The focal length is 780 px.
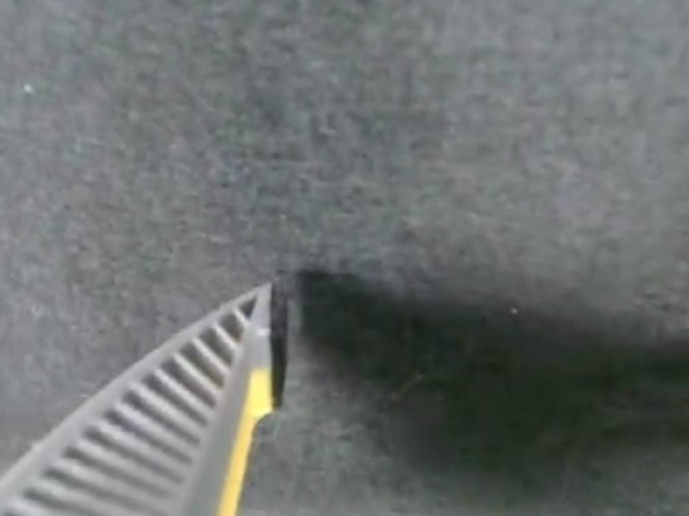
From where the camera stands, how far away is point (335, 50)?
139 mm

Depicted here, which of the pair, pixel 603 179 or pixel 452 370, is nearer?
pixel 603 179

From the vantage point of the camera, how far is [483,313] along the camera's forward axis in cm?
16.9

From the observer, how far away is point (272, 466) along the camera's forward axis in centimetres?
22.5

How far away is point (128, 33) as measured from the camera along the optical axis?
0.485ft

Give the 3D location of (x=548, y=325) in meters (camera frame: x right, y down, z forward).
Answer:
(0.042, 0.014, 0.166)

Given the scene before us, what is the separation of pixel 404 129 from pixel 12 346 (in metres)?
0.14

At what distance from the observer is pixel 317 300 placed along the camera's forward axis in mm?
180

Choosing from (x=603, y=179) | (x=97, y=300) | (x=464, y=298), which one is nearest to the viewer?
(x=603, y=179)

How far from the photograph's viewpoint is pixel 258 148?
0.16 metres

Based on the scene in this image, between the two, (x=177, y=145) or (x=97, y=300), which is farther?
(x=97, y=300)

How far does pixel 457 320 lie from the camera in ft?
0.56

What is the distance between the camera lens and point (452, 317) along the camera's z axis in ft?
0.56

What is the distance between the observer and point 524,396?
0.18 meters

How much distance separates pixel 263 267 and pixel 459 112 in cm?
6.1

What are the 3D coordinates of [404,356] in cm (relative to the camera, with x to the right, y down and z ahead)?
(1.4, 2.3, 18.4)

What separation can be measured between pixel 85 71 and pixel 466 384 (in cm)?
10.9

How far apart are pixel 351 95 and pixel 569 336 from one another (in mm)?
68

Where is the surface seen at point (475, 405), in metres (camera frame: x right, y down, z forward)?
(0.030, 0.034, 0.188)

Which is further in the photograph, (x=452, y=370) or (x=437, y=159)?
(x=452, y=370)

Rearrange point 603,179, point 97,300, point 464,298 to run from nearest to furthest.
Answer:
1. point 603,179
2. point 464,298
3. point 97,300

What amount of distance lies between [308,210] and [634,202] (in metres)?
0.06

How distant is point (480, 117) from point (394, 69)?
1.8 cm
